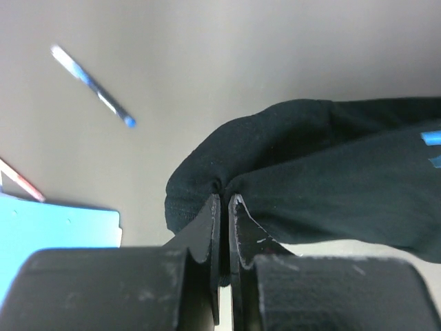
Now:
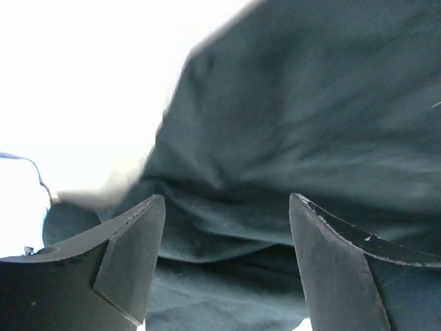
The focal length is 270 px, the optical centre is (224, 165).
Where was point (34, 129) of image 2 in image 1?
[125, 192]
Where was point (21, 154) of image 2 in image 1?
[113, 208]
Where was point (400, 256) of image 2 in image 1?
on the gripper
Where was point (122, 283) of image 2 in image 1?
on the gripper
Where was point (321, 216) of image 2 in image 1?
on the gripper
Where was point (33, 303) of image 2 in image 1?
on the gripper
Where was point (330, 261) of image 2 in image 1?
on the gripper
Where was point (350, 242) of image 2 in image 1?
on the gripper
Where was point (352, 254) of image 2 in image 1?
on the gripper
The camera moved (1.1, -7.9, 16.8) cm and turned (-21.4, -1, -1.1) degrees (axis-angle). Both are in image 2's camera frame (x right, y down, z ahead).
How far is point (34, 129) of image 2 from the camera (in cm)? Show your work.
Same point in image 1: (125, 192)
Lens distortion: small
Without the rotation = (125, 192) rotated by (21.4, 1, 1.1) degrees = (128, 87)
Disparity in x = 128 - 34 = 94 px
Pixels from centre = 128 - 224 = -96 px
Depth = (focal length * move right - pixels from centre * move ahead) / disparity = (270 * 1.1 - (-96) * 16.8) / 94 = (297 - (-1612.8)) / 94 = 1909.8 / 94 = 20.3 cm
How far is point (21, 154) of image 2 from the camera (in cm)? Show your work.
Same point in image 1: (113, 208)
Lens distortion: small
Without the rotation = (113, 208) rotated by (21.4, 1, 1.1) degrees = (117, 104)
Disparity in x = 117 - 21 = 96 px
Pixels from centre = 117 - 224 = -107 px
Depth = (focal length * move right - pixels from centre * move ahead) / disparity = (270 * 1.1 - (-107) * 16.8) / 96 = (297 - (-1797.6)) / 96 = 2094.6 / 96 = 21.8 cm
